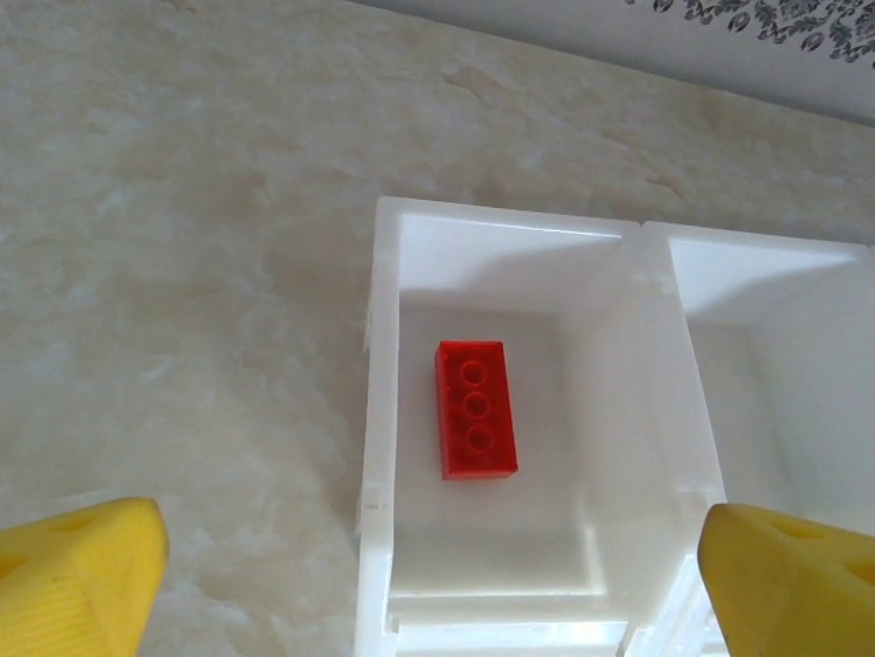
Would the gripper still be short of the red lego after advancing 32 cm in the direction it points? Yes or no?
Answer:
no
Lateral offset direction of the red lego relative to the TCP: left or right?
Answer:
right
